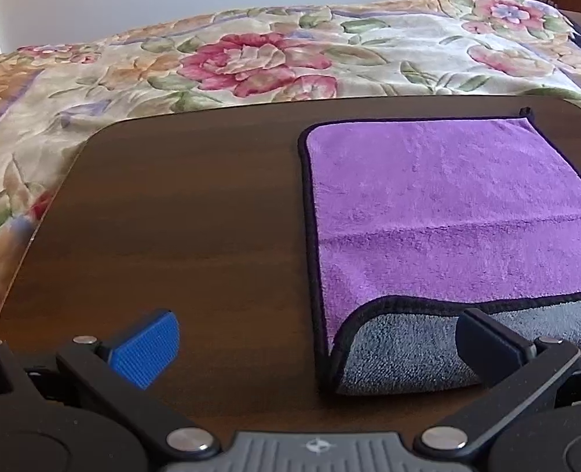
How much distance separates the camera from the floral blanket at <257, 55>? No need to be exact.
718 mm
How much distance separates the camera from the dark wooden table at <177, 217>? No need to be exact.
372 mm
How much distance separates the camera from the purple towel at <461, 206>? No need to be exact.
351 mm
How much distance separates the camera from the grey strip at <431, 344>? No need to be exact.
231 mm
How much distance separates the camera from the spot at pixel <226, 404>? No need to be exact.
241 mm
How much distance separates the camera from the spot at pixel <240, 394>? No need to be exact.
246 mm
